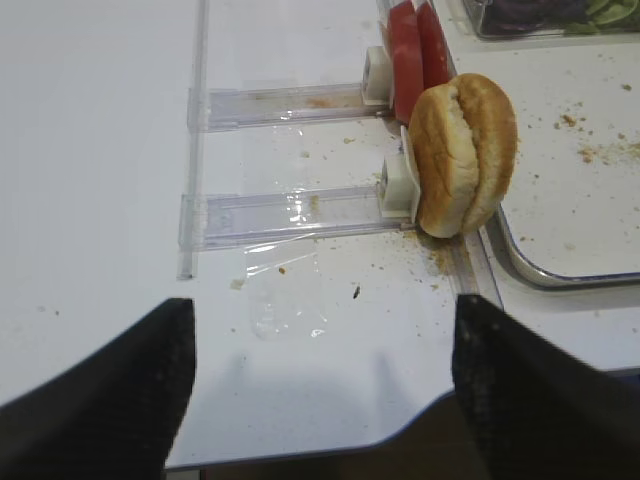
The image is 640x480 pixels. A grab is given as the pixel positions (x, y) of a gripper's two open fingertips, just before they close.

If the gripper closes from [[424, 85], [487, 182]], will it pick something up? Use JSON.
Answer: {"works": false, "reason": "slips"}

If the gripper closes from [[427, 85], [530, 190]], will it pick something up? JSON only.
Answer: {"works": true}

